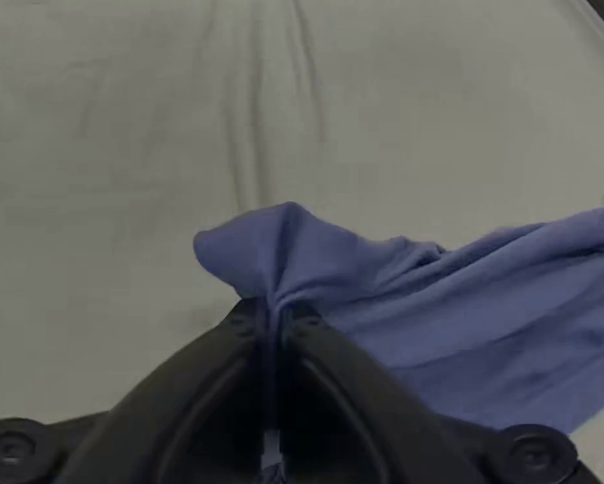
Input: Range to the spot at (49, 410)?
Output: The spot at (49, 410) sits about 165 millimetres away.
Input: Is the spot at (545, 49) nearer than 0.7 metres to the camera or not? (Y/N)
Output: Y
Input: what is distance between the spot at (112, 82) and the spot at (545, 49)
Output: The distance is about 611 millimetres.
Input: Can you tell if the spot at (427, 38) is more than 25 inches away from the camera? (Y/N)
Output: N
